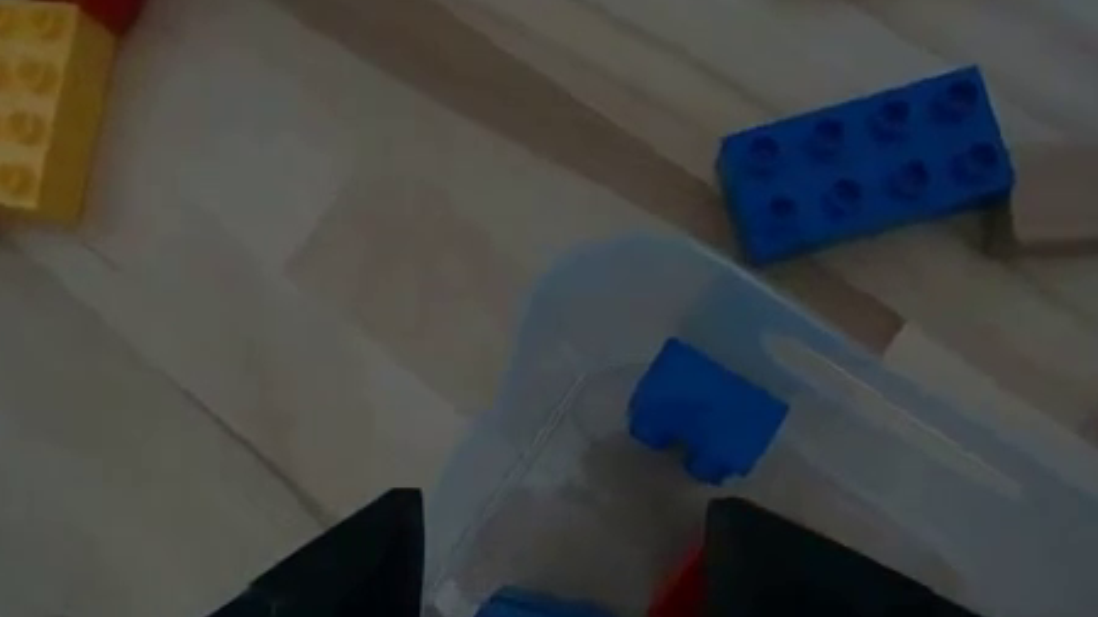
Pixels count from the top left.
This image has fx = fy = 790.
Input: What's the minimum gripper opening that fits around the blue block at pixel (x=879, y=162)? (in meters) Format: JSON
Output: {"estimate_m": 0.034}
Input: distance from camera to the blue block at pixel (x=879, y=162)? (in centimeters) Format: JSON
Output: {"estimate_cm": 19.5}
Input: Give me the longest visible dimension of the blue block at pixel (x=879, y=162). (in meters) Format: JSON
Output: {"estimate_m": 0.066}
